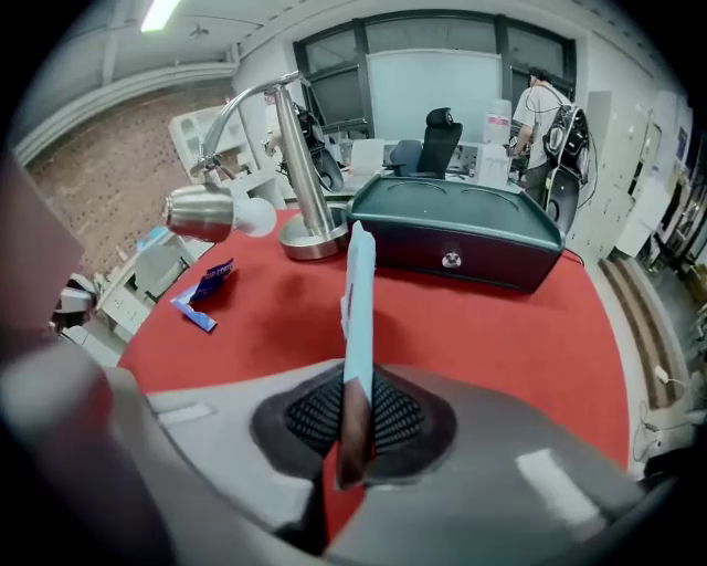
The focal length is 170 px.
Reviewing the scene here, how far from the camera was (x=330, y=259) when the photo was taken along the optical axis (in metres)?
0.246

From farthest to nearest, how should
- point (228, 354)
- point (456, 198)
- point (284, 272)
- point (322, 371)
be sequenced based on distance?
point (284, 272) → point (456, 198) → point (228, 354) → point (322, 371)

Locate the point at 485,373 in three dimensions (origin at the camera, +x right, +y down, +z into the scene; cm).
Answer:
(10.9, 7.8, 11.0)

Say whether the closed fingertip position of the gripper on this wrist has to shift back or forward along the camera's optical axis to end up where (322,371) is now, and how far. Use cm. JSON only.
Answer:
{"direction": "back", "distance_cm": 2.5}

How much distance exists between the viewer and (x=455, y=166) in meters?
1.878

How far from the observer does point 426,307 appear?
0.536ft

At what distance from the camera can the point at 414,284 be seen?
0.614ft

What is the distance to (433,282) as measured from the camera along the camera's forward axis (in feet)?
0.606

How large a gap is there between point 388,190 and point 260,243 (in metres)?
0.276

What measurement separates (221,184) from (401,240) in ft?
9.250

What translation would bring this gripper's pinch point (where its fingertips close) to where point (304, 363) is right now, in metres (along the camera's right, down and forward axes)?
(-0.043, 0.025, 0.037)

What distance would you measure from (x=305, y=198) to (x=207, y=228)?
0.149 meters

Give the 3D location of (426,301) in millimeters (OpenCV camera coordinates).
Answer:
(74, 22, 169)

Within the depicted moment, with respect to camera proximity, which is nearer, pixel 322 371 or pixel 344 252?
pixel 322 371

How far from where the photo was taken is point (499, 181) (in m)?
1.228

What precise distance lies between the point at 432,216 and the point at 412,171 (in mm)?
1932

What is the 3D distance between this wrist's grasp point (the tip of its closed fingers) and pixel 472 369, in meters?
0.107

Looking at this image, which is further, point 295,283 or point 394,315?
point 295,283

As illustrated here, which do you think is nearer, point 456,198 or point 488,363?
point 488,363

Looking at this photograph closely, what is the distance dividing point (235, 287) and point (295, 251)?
117 mm

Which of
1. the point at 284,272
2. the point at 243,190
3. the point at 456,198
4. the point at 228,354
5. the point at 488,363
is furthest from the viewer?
the point at 243,190

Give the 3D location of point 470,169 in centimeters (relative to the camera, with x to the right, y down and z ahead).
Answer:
(142.4, -140.6, 163.6)

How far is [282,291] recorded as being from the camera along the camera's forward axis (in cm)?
21.5

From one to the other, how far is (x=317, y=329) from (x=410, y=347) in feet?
0.308

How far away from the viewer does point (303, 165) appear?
201 millimetres

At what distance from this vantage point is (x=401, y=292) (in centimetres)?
18.3

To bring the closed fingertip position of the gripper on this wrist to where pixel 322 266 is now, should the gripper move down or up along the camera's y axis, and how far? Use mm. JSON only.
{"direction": "up", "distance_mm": 73}
